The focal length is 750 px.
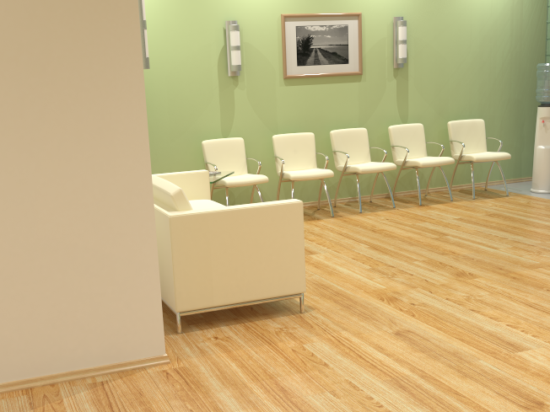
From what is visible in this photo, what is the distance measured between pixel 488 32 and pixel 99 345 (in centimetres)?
719

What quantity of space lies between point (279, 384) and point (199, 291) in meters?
1.02

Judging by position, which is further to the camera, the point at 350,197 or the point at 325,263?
the point at 350,197

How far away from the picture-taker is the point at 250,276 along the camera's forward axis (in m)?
4.66

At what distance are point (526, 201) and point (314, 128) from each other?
2.53 m

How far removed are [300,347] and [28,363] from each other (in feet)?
4.88

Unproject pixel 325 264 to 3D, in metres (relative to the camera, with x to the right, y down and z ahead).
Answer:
(0.41, 0.48, 6.10)

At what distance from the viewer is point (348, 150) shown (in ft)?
28.5

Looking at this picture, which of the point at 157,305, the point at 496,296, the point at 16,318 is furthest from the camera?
the point at 496,296

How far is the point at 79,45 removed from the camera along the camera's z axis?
12.0ft

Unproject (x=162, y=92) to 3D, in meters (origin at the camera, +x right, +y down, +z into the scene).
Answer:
(-1.20, -1.21, 7.99)

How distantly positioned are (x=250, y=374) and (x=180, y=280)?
876 millimetres

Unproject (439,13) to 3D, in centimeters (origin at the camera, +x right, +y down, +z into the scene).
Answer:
(196, -230, 915)

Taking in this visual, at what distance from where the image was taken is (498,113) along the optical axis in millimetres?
9683

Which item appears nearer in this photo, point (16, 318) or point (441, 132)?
point (16, 318)

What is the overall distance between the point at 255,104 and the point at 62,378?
200 inches

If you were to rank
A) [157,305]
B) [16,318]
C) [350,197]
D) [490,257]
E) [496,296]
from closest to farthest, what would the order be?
[16,318] < [157,305] < [496,296] < [490,257] < [350,197]

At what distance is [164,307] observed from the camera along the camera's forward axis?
200 inches

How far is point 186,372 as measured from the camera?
3.92m

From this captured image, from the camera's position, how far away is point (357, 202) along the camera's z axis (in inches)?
353

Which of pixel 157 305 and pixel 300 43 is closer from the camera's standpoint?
pixel 157 305

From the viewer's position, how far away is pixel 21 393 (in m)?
3.72

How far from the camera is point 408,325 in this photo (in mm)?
4531
